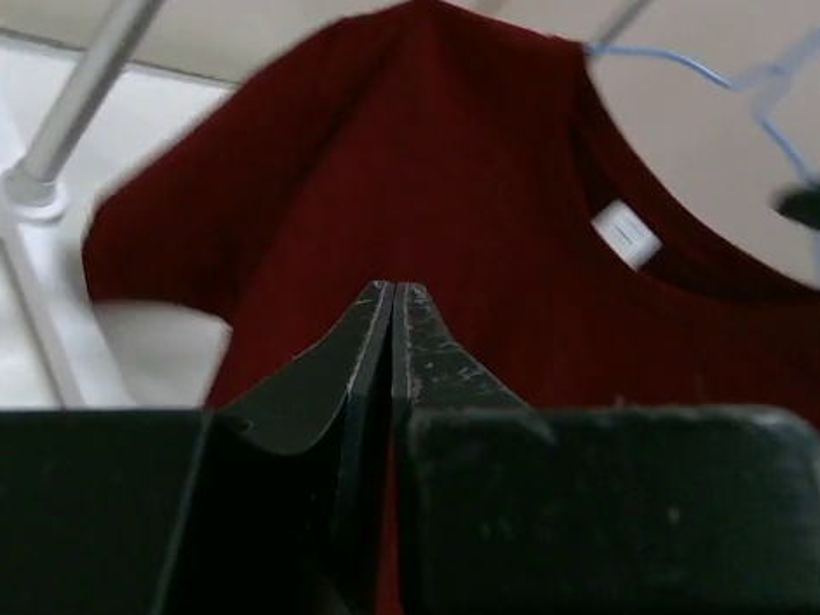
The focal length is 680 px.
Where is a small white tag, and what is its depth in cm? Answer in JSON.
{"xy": [620, 227], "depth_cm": 40.1}
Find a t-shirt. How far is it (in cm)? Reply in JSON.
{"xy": [432, 143], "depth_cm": 41.3}
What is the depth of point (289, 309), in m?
0.399
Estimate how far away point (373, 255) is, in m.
0.403
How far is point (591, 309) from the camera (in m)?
0.401
